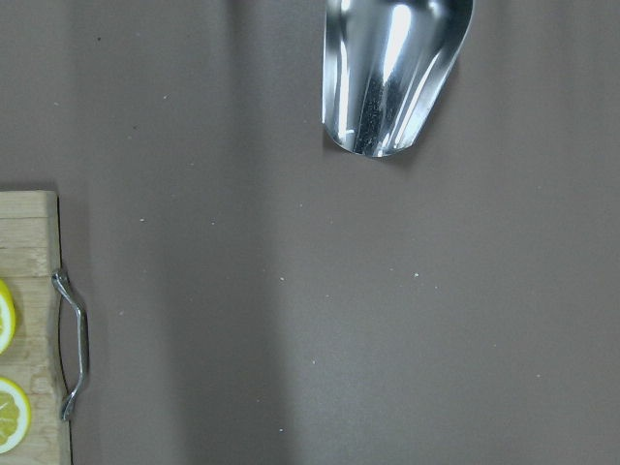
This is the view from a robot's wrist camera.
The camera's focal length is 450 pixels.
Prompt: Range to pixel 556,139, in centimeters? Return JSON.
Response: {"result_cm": 34}

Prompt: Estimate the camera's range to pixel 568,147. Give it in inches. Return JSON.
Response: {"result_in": 13}

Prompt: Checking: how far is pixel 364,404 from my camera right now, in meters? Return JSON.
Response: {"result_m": 0.35}

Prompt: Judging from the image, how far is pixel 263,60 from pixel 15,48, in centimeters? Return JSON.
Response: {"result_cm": 20}

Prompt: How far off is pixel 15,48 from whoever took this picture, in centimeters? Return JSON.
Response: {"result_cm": 35}

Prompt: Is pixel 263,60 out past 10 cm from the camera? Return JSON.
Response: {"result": true}

